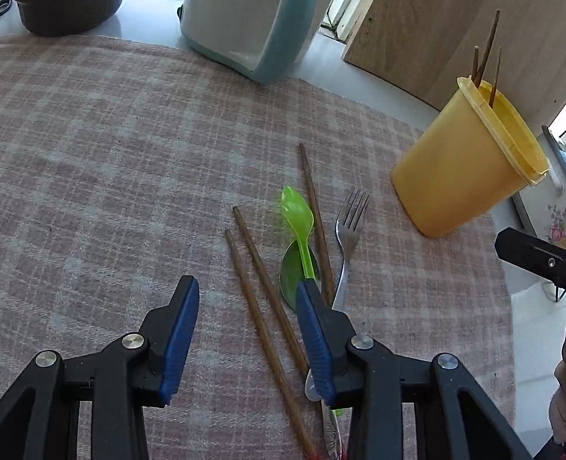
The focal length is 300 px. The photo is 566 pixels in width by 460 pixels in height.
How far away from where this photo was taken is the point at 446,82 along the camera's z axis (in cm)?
43.2

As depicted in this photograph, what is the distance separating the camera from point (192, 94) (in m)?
0.257

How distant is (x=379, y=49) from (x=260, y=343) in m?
0.451

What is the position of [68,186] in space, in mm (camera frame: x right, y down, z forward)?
(-156, -30, 175)

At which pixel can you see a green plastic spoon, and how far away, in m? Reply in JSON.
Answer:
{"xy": [300, 223], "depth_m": 0.214}

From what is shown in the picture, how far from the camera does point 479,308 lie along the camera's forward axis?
28.6 centimetres

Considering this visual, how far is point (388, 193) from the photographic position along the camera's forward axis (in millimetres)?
300

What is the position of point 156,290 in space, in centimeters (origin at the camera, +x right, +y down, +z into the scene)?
(-7.9, 4.0, 17.5)

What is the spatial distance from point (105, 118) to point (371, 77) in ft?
1.310

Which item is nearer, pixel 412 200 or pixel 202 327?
pixel 202 327

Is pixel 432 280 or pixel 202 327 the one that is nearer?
pixel 202 327

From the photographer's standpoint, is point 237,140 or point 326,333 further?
point 237,140

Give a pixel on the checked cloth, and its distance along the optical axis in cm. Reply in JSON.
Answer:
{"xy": [50, 156], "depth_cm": 17.6}

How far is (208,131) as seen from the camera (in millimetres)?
245

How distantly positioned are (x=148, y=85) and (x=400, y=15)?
384mm

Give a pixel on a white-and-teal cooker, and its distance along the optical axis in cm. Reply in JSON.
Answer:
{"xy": [249, 2], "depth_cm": 22.0}

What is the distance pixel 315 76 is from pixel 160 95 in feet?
0.691

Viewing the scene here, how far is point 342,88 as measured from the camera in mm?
367

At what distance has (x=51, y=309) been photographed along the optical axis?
140 millimetres

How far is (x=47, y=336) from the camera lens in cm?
13.2
